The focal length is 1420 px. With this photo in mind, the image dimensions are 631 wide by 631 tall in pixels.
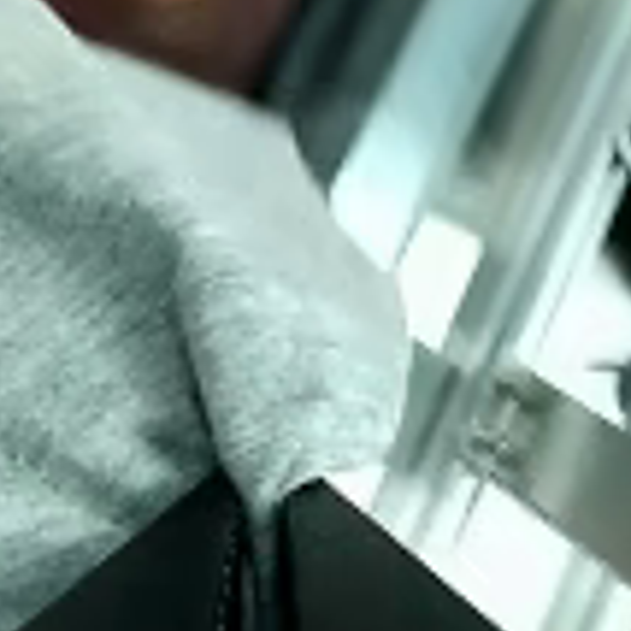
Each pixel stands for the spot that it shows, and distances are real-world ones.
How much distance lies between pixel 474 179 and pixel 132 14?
15.1 cm

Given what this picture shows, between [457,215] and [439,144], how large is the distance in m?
0.028

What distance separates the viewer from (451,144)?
44.6 centimetres

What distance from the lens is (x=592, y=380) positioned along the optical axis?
522mm

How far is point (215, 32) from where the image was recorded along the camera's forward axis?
0.376m

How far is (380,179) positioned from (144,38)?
9.5 centimetres

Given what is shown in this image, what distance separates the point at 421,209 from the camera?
0.440m

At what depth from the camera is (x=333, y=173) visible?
407mm

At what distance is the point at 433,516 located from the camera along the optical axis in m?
0.449

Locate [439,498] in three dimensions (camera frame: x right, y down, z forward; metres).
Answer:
(0.039, 0.058, 0.450)

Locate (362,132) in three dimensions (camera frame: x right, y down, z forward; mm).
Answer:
(14, -53, 414)

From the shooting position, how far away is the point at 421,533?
0.447 metres

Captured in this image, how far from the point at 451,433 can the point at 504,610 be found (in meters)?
0.083

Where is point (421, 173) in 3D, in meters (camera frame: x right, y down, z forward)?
(0.033, -0.044, 0.437)

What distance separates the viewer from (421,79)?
1.413 ft

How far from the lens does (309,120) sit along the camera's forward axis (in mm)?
408
